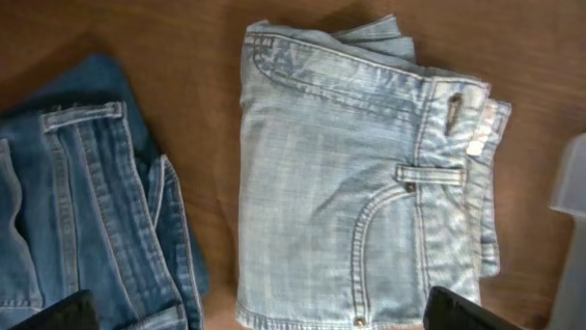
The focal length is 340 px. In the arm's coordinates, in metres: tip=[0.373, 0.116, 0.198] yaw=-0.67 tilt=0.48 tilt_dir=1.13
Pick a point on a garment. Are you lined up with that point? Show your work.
Garment: pixel (372, 129)
Going straight down, the gripper lands at: (288, 233)
Gap right in the picture ≈ 0.063 m
Gap up in the picture ≈ 0.081 m
Picture right, in the arm's axes = (cos(yaw), sin(yaw)) = (cos(-0.67), sin(-0.67)) = (0.784, -0.621)
Picture up, in the arm's axes = (-sin(yaw), cos(yaw)) = (0.621, 0.784)
Move = gap right × picture right + gap up × picture up = 0.063 × (0.784, -0.621) + 0.081 × (0.621, 0.784) = (0.100, 0.024) m
Target = tip + move = (0.373, 0.116) + (0.100, 0.024) = (0.473, 0.140) m
Distance to move = √(0.100² + 0.024²) = 0.103 m
Lined up (within 0.02 m)? 0.103 ≥ 0.02, so no
